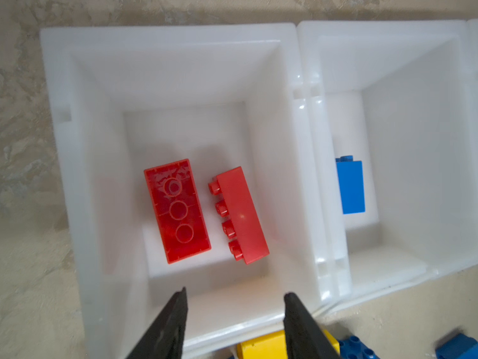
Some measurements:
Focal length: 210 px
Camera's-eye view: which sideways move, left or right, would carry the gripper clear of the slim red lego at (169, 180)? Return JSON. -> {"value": "right"}
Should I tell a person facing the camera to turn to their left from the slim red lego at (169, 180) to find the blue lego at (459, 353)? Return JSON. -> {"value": "yes"}
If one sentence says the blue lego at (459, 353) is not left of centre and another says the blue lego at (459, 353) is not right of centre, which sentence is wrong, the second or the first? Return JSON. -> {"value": "the second"}
